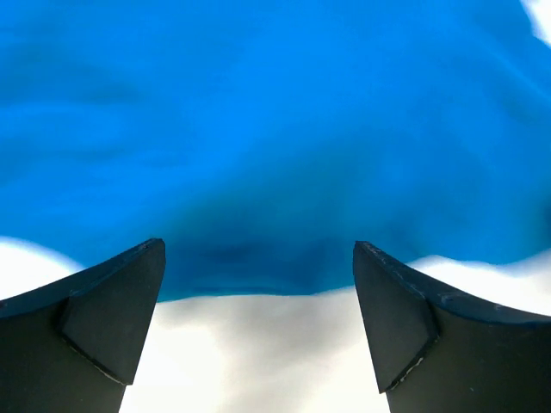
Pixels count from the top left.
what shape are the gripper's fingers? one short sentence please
they're angular and wedge-like, narrowing toward the tips.
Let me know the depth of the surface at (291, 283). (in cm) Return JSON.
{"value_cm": 21.7}
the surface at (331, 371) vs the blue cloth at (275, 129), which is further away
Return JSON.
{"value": "surface at (331, 371)"}
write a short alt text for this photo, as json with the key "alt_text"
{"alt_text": "two dark gripper fingers in front of a blurry blue cloth on a white surface"}
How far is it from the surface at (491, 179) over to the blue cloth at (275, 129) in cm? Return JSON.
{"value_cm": 14.7}
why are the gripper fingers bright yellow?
they aren't yellow, they're dark grey or black
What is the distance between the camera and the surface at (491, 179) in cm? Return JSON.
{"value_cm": 22.1}
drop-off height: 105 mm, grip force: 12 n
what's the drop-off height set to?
105 mm
